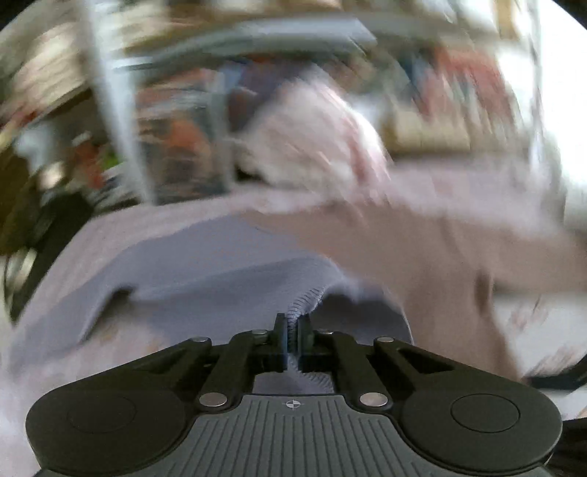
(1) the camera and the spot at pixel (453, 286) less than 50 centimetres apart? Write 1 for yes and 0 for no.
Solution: 1
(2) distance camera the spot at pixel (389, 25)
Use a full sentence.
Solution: The camera is separated from the spot at pixel (389, 25) by 40.4 centimetres.
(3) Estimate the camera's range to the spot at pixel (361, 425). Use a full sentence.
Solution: From the lens, the spot at pixel (361, 425) is about 5.0 centimetres away.
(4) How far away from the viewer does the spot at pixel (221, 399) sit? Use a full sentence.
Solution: The spot at pixel (221, 399) lies at roughly 5.8 centimetres from the camera.
